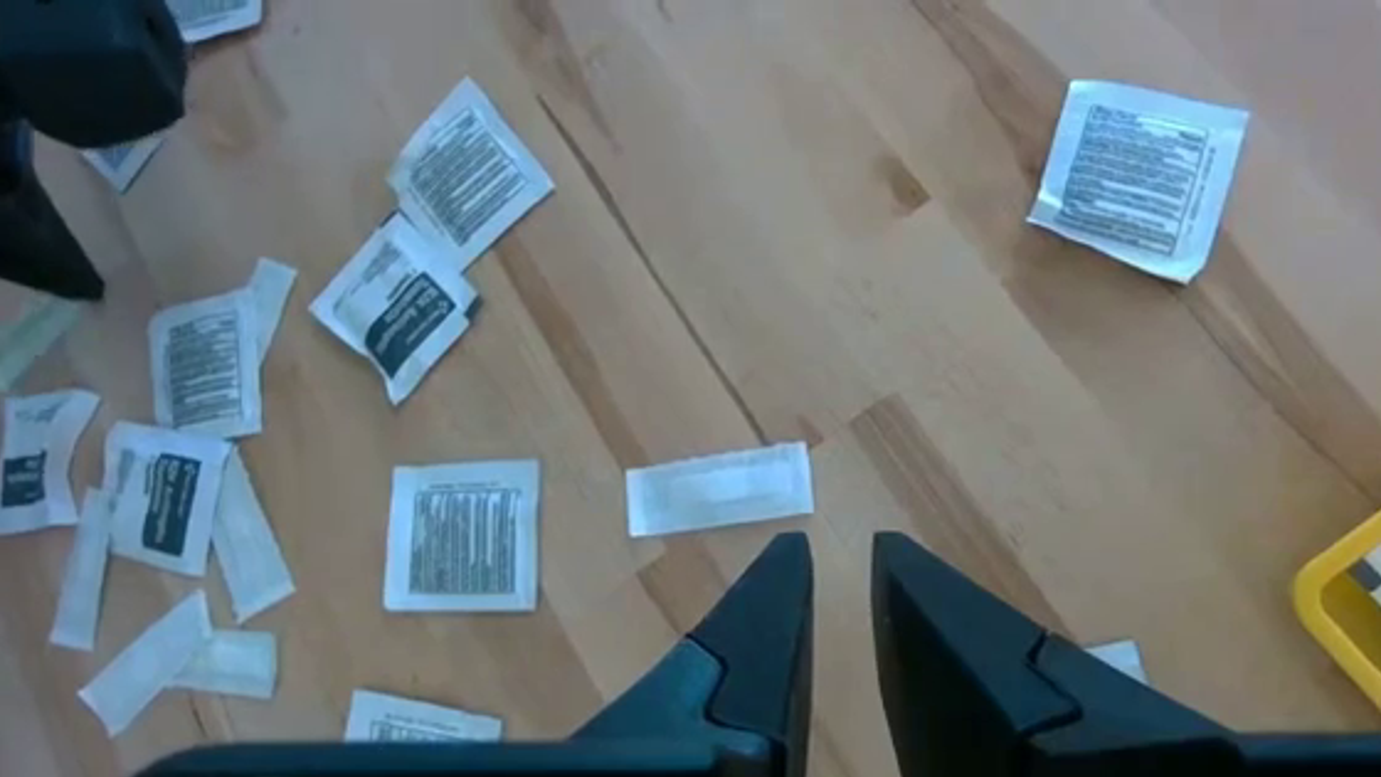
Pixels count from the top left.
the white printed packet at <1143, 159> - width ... 52 millimetres
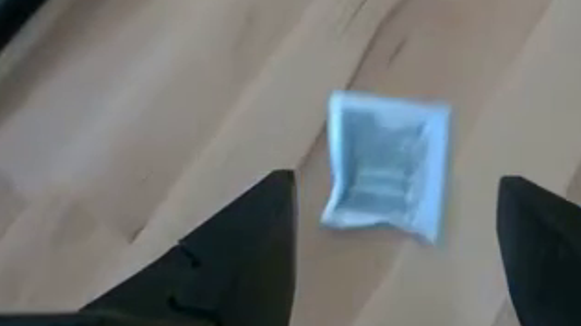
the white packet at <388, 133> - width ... 46 millimetres
